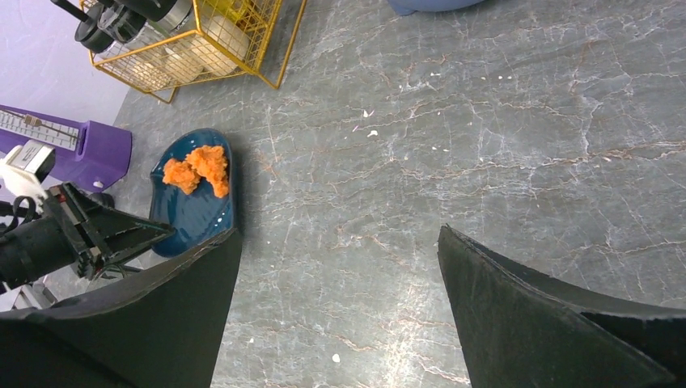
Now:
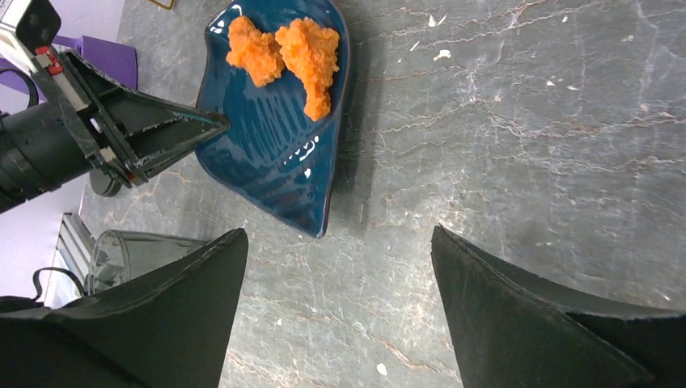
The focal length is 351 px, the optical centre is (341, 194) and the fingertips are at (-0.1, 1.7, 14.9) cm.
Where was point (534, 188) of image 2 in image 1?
[430, 210]
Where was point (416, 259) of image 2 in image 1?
[359, 268]
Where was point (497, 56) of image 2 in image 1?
[404, 134]
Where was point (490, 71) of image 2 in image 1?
[401, 142]
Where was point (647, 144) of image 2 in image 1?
[484, 178]
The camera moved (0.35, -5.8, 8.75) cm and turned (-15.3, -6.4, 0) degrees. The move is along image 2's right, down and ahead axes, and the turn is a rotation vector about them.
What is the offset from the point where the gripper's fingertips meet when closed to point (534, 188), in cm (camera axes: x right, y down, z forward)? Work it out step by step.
Same point in image 1: (430, 210)
Lens distortion: small
Without the rotation = (430, 210) rotated by (15.3, 6.4, 0) degrees = (476, 114)
Disparity in y = 114 - 188 = -74 px
Pixels from centre = 114 - 194 = -80 px
Depth = (focal length * move down - pixels from centre * move ahead) / disparity = (351 * (-5.8) - (-80) * 8.75) / (-74) = (-2035.8 - (-700)) / (-74) = -1335.8 / (-74) = 18.1 cm
Right of the camera = (x - centre x) * depth / focal length = (534 - 341) * 18.1 / 351 = 10.0 cm
Down from the camera = (y - centre y) * depth / focal length = (188 - 194) * 18.1 / 351 = -0.3 cm
Offset = (right, down, depth) - fingertips = (10.0, -0.3, 18.1) - (-0.1, 1.7, 14.9) = (10.1, -2.0, 3.2) cm
Would closing now pinch that exact spot? no
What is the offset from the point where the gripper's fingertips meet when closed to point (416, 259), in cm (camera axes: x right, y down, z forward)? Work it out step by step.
Same point in image 1: (359, 268)
Lens distortion: small
Without the rotation = (359, 268) rotated by (15.3, 6.4, 0) degrees = (398, 173)
Disparity in y = 173 - 259 = -86 px
Pixels from centre = 173 - 194 = -21 px
Depth = (focal length * move down - pixels from centre * move ahead) / disparity = (351 * (-5.8) - (-21) * 8.75) / (-86) = (-2035.8 - (-183.75)) / (-86) = -1852.05 / (-86) = 21.5 cm
Right of the camera = (x - centre x) * depth / focal length = (416 - 341) * 21.5 / 351 = 4.6 cm
Down from the camera = (y - centre y) * depth / focal length = (259 - 194) * 21.5 / 351 = 4.0 cm
Offset = (right, down, depth) - fingertips = (4.6, 4.0, 21.5) - (-0.1, 1.7, 14.9) = (4.7, 2.3, 6.6) cm
Would closing now pinch that exact spot? no
